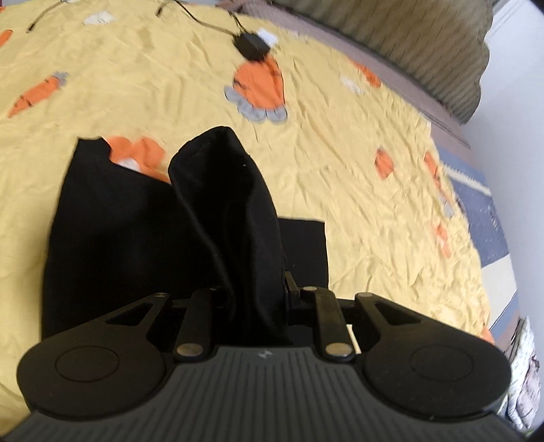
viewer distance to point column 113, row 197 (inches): 8.2
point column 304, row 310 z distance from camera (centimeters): 9.5
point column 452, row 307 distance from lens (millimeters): 366
